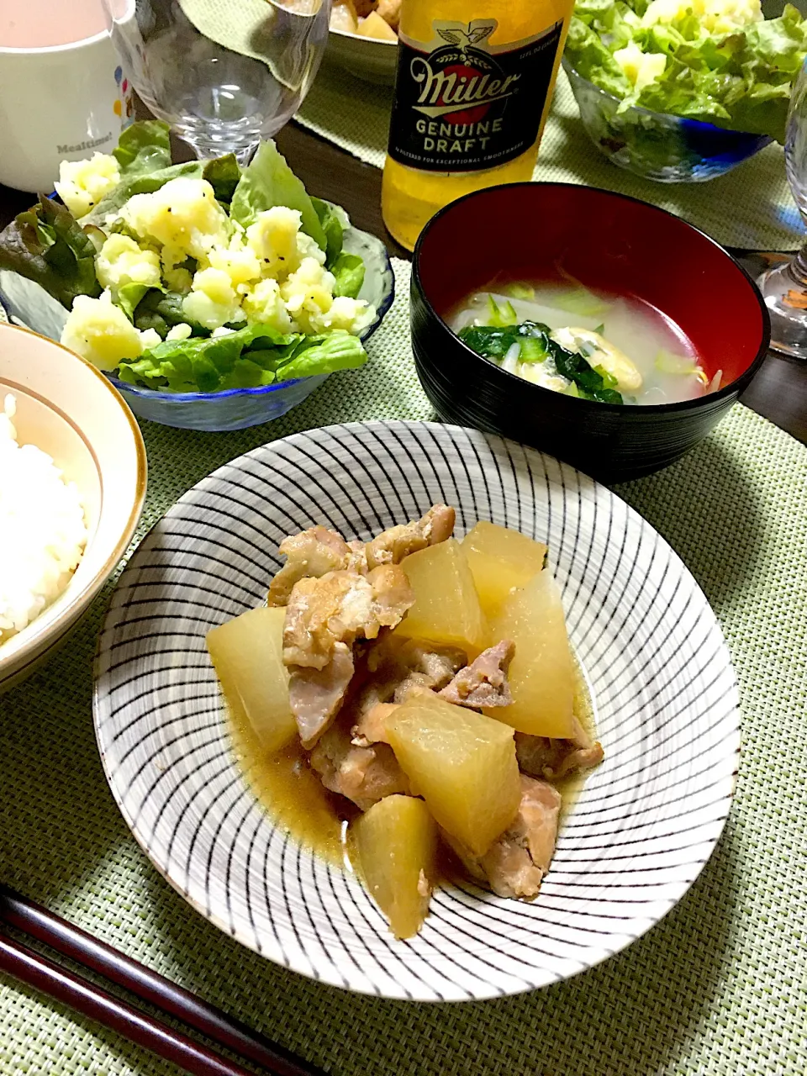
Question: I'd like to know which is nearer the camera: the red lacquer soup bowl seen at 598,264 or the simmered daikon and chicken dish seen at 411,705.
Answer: The simmered daikon and chicken dish.

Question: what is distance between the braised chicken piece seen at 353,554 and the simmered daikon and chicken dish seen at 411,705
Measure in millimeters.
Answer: About 59 mm.

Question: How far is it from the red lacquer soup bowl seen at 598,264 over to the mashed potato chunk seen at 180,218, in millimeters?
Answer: About 167 mm.

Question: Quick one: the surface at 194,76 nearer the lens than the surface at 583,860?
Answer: No.

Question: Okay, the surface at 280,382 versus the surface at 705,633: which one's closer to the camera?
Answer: The surface at 705,633.

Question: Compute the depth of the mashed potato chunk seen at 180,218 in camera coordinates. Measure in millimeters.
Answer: About 422 mm.

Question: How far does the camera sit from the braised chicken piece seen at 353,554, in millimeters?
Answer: About 367 mm.

